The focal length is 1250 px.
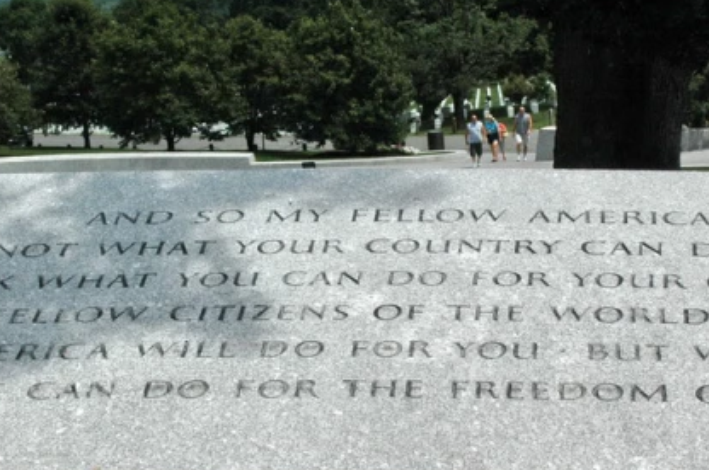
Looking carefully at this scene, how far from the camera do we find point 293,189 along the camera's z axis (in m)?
5.95

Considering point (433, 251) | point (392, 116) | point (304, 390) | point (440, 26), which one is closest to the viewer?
point (304, 390)

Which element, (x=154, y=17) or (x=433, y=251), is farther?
(x=154, y=17)

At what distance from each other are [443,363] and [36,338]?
5.12 feet

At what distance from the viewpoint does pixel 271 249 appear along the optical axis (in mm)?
5355

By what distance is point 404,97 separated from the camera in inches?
1524

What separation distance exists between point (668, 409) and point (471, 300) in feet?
3.31

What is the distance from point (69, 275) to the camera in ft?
17.2

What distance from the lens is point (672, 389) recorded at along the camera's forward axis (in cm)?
419

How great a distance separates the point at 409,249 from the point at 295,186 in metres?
0.92

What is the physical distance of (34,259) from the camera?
5.40 meters

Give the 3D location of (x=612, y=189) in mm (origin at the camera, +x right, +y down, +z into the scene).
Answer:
(1203, -211, 5775)

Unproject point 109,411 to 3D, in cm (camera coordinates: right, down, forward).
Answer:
(-83, 60, 428)

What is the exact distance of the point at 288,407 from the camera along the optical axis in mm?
4226

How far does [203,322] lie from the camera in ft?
15.7

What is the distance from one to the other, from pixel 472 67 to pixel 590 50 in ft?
117

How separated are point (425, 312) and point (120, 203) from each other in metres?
1.79

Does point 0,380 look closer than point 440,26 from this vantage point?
Yes

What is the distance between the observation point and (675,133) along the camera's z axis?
42.0 ft

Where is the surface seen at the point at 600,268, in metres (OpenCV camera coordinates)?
(1.00, 0.13, 5.03)

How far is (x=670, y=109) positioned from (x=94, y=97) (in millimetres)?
41917

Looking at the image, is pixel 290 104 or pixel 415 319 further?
pixel 290 104

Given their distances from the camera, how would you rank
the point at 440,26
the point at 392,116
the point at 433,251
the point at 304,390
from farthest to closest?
the point at 440,26 → the point at 392,116 → the point at 433,251 → the point at 304,390
